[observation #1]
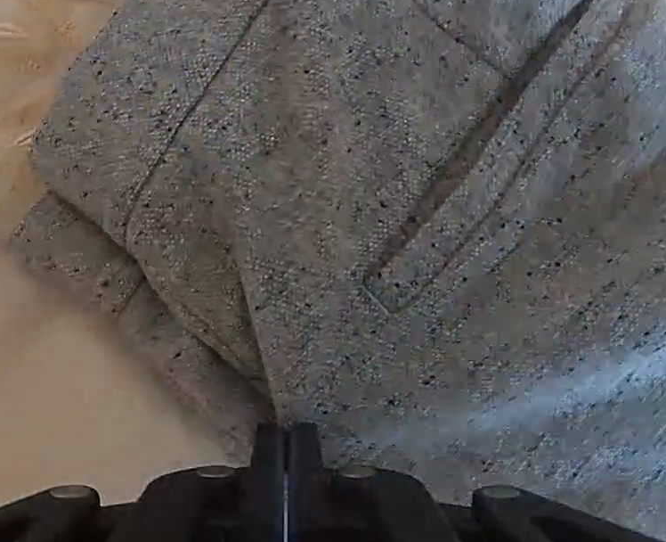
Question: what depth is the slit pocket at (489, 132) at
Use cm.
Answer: It's 16.8 cm away.

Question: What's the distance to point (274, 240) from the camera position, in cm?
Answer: The camera is 16.7 cm from point (274, 240).

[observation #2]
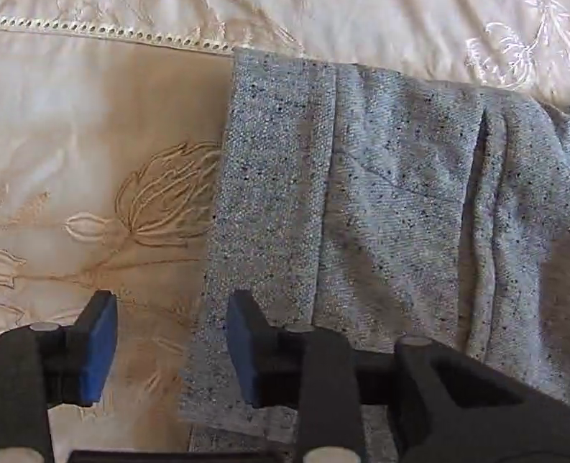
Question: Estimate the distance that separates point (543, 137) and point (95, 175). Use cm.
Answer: About 19.2 cm, straight-line.

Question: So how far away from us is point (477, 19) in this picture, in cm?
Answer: Point (477, 19) sits about 25.9 cm away.

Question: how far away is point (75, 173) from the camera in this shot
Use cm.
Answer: Depth: 20.5 cm.

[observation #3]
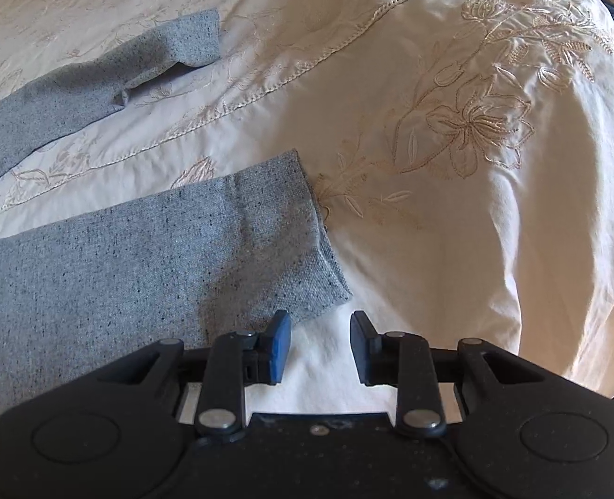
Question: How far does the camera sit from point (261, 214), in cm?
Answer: About 22.6 cm.

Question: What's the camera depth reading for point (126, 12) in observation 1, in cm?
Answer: Point (126, 12) in observation 1 sits about 17.9 cm away.

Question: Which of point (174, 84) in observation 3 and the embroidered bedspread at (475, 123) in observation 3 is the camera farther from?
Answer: Looks like point (174, 84) in observation 3.

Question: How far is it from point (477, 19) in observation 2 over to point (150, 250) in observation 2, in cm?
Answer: 20.5 cm

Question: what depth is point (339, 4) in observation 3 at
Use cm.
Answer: It's roughly 28.1 cm from the lens.

